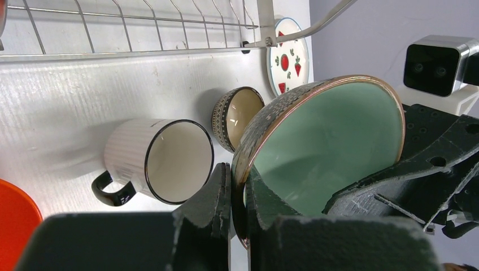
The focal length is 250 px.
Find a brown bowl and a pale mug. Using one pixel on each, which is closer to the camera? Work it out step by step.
Brown bowl: at (240, 104), depth ≈ 41.6 cm
Pale mug: at (159, 149), depth ≈ 31.6 cm
Depths: 31.6 < 41.6
Answer: pale mug
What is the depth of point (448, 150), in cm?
16.1
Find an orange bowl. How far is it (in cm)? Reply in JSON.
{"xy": [20, 215], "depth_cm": 19.0}
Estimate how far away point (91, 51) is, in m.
0.258
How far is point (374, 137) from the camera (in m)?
0.167
